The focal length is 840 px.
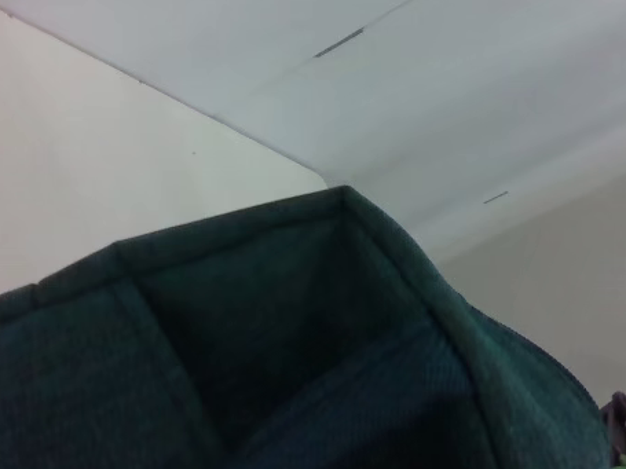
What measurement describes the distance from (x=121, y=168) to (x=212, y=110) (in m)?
0.16

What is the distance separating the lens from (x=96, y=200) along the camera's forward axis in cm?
48.7

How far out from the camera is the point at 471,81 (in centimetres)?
80.6

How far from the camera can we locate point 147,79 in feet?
1.95

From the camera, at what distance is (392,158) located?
932mm

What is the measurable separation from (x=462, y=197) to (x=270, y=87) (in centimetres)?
59.4

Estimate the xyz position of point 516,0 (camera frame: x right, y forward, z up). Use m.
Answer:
(0.166, 0.680, 0.191)

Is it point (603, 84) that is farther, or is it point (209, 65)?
point (603, 84)

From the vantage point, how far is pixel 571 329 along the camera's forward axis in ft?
5.14

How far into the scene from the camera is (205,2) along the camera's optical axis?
0.53 metres

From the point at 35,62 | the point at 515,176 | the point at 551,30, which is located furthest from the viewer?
the point at 515,176

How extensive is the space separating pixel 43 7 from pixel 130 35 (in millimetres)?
66

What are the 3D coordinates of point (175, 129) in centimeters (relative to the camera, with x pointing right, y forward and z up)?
(-10.2, 62.0, 7.8)

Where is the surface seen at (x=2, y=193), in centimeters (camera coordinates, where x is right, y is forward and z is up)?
(-15.0, 41.1, 2.0)

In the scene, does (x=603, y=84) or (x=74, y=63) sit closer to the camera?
(x=74, y=63)

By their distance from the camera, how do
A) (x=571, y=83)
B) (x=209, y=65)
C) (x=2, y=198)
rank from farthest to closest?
1. (x=571, y=83)
2. (x=209, y=65)
3. (x=2, y=198)

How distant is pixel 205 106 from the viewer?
0.66m

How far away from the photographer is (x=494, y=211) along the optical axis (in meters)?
1.36

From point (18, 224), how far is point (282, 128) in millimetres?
372

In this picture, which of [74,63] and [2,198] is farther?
[74,63]

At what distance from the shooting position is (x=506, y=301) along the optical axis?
159.3cm

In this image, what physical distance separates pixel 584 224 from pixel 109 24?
1.21 m

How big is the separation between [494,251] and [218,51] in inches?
43.16
